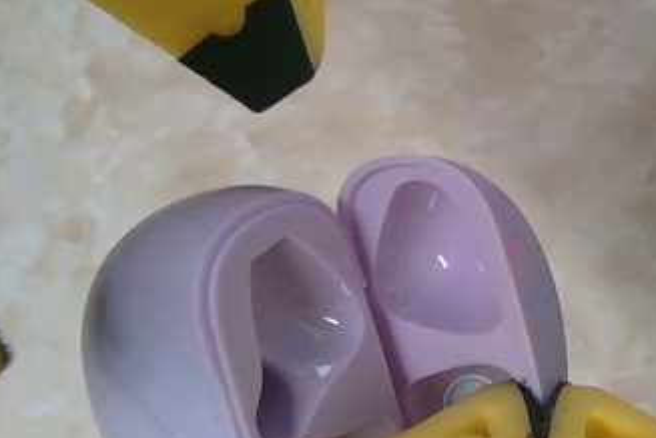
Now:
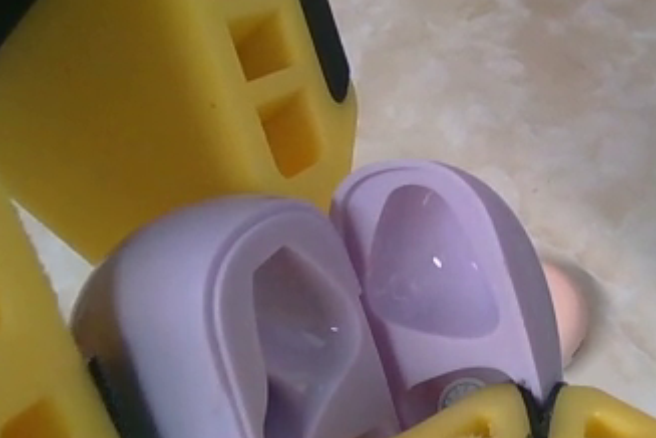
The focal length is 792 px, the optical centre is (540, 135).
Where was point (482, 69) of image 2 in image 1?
[418, 34]
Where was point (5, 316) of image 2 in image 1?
moved
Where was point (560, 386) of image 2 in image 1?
on the gripper
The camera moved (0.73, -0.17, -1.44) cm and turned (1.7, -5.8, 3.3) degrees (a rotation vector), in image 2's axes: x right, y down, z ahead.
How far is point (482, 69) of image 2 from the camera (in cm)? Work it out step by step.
Same point in image 1: (418, 34)
Lens distortion: small
With the camera's turn undone = (418, 34) rotated by (-1.7, 5.8, -3.3) degrees = (494, 64)
Disparity in x = 494 - 482 = 12 px
Pixels from centre = 494 - 540 = -46 px
Depth = (focal length · move right - pixels from centre · move ahead) / disparity = (792 · 0.73 - (-46) · (-1.44)) / 12 = (578.16 - 66.24) / 12 = 511.92 / 12 = 42.7 cm
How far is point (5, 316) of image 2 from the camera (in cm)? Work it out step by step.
Same point in image 1: it moved, so can't triangulate
Estimated depth ≈ 6.5 cm
